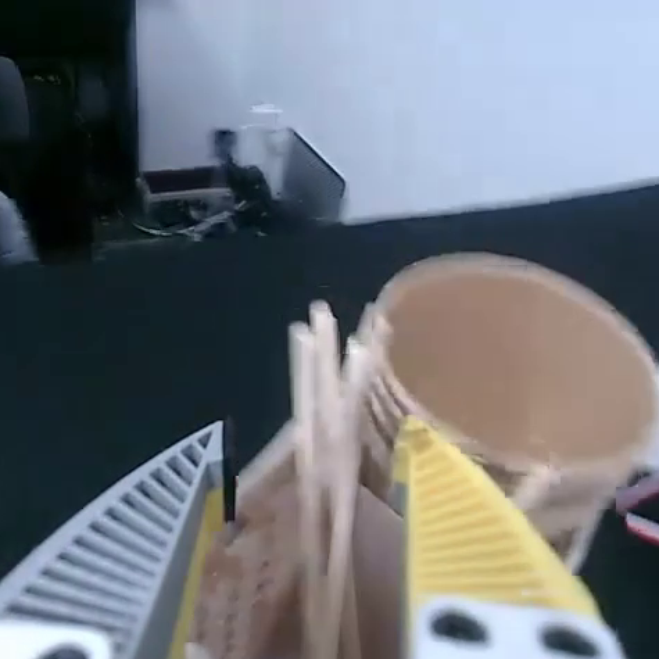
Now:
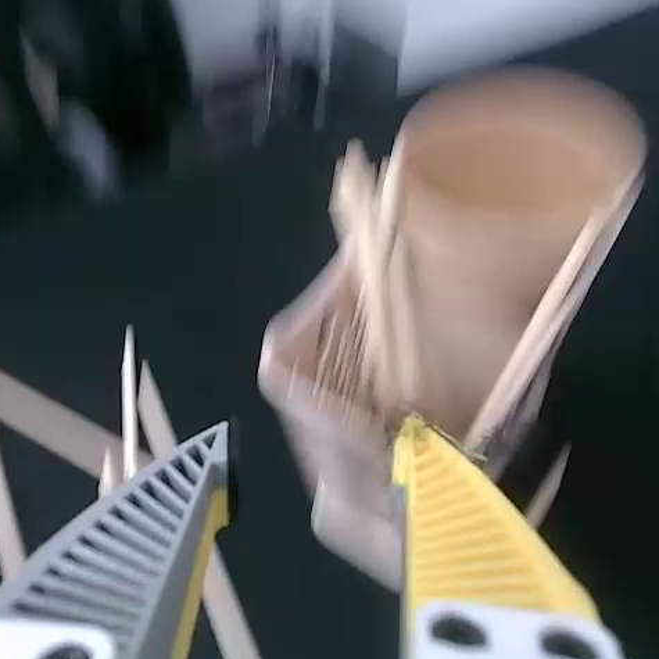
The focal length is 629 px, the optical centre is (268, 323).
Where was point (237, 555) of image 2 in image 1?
out of view
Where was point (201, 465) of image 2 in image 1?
on the gripper
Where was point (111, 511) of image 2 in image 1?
on the gripper
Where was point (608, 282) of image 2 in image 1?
hidden
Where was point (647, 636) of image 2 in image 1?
out of view
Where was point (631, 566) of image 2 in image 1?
out of view
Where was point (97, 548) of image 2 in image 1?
on the gripper
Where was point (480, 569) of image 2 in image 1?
on the gripper
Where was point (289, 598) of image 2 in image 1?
out of view
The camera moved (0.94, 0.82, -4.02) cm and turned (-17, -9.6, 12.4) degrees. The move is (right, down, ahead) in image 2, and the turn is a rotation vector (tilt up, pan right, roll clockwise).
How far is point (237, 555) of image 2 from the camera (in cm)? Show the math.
Same point in image 1: out of view, so can't triangulate
Depth ~ 32.1 cm
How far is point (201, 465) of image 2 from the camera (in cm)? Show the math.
Same point in image 1: it moves with the camera, so can't triangulate
Depth ~ 11.7 cm
